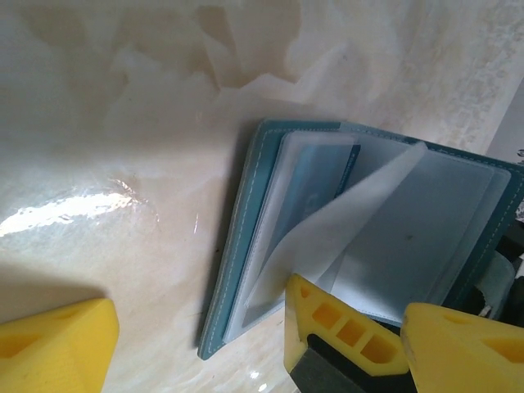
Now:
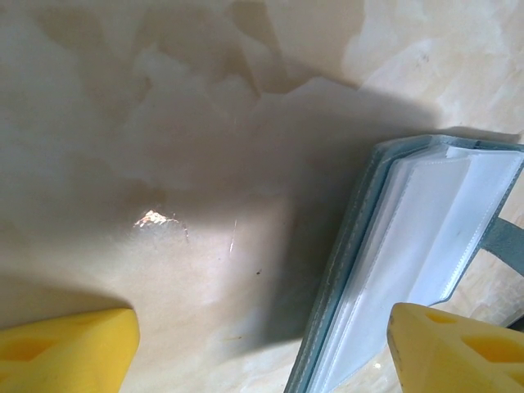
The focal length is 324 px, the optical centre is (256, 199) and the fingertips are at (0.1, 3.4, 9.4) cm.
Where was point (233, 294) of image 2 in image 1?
[196, 272]
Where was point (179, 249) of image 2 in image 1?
[151, 233]
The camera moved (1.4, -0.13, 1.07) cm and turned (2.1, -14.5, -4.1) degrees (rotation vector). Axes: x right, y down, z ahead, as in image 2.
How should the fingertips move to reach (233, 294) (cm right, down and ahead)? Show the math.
In image 1: (196, 272)
Lens distortion: small
Corrected for the turn = (196, 272) rotated by (-2.1, 14.5, 4.1) degrees = (273, 282)
Disparity in x = 273 - 233 = 40 px
Pixels from centre = 273 - 256 = 17 px
Depth = (focal length * move right - pixels from centre * move ahead) / disparity = (324 * 1.4 - 17 * 1.07) / 40 = (453.6 - 18.19) / 40 = 435.41 / 40 = 10.9 cm
Right of the camera = (x - centre x) * depth / focal length = (233 - 256) * 10.9 / 324 = -0.8 cm
Down from the camera = (y - centre y) * depth / focal length = (294 - 199) * 10.9 / 324 = 3.2 cm
Offset = (right, down, depth) - fingertips = (-0.8, 3.2, 10.9) - (0.1, 3.4, 9.4) = (-0.9, -0.2, 1.5) cm
Would closing now pinch that exact spot? maybe
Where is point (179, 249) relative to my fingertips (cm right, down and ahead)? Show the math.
In image 1: (151, 233)
Lens distortion: small
Corrected for the turn = (151, 233) rotated by (-2.1, 14.5, 4.1) degrees = (234, 239)
Disparity in x = 234 - 179 = 55 px
Pixels from centre = 234 - 256 = -22 px
Depth = (focal length * move right - pixels from centre * move ahead) / disparity = (324 * 1.4 - (-22) * 1.07) / 55 = (453.6 - (-23.54)) / 55 = 477.14 / 55 = 8.7 cm
Right of the camera = (x - centre x) * depth / focal length = (179 - 256) * 8.7 / 324 = -2.1 cm
Down from the camera = (y - centre y) * depth / focal length = (249 - 199) * 8.7 / 324 = 1.3 cm
Offset = (right, down, depth) - fingertips = (-2.1, 1.3, 8.7) - (0.1, 3.4, 9.4) = (-2.2, -2.1, -0.7) cm
Would closing now pinch that exact spot? no
